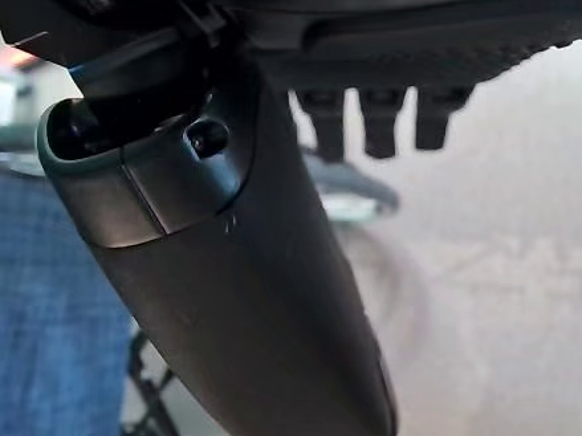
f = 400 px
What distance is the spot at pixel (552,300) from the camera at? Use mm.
536 mm.
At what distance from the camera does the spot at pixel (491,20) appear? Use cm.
5.2 cm.
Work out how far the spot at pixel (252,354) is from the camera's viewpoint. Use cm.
7.1 cm.
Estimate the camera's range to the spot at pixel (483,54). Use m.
0.062 m.
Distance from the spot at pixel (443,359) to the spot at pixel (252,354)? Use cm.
63.0 cm.
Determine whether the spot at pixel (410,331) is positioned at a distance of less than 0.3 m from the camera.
No.
